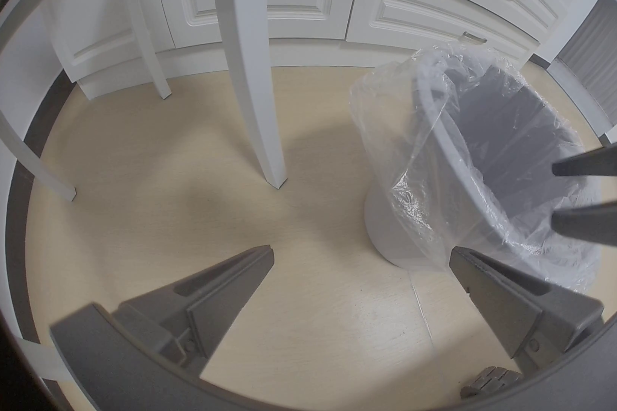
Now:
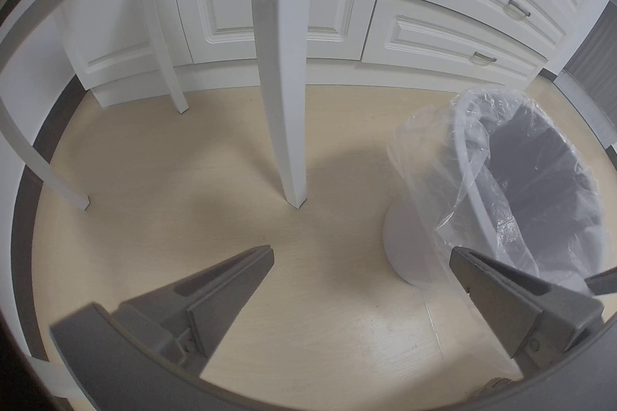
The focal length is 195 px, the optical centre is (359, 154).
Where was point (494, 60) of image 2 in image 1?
[484, 41]
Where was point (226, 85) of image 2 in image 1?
[208, 69]
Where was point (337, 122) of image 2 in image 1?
[321, 102]
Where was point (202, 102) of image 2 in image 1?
[184, 87]
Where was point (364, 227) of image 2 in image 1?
[347, 207]
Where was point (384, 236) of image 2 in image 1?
[368, 216]
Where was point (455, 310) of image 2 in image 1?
[444, 294]
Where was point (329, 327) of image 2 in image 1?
[311, 312]
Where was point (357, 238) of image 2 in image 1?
[340, 219]
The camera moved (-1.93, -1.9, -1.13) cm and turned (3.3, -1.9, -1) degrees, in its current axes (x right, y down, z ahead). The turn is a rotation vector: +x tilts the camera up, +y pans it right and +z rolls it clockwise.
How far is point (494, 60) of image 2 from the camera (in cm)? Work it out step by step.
Same point in image 1: (484, 41)
Lens distortion: too large to triangulate
Estimated depth: about 52.7 cm
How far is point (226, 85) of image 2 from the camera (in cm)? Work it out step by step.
Same point in image 1: (208, 69)
Lens distortion: too large to triangulate
Estimated depth: about 42.8 cm
